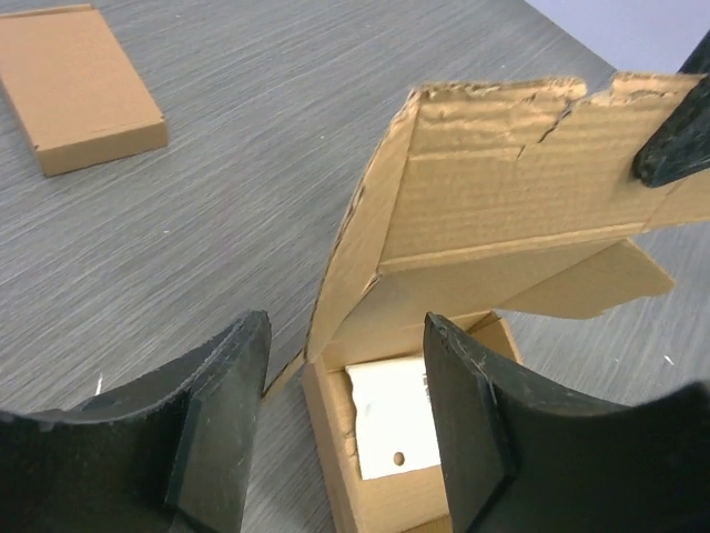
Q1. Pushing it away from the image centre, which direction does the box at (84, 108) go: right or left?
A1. Left.

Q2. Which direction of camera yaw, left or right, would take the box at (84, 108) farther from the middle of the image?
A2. Right.

